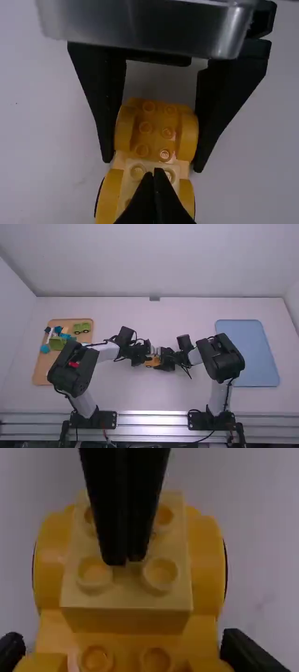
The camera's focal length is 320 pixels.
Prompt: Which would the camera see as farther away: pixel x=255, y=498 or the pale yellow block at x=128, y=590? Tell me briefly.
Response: Depth comparison of pixel x=255, y=498 and the pale yellow block at x=128, y=590: the farther is pixel x=255, y=498.

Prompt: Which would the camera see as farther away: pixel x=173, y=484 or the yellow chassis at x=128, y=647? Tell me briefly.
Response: Depth comparison of pixel x=173, y=484 and the yellow chassis at x=128, y=647: the farther is pixel x=173, y=484.

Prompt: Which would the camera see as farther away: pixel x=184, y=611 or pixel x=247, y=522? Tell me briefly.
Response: Depth comparison of pixel x=184, y=611 and pixel x=247, y=522: the farther is pixel x=247, y=522.

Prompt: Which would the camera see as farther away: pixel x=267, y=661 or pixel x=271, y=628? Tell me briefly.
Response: Depth comparison of pixel x=267, y=661 and pixel x=271, y=628: the farther is pixel x=271, y=628.

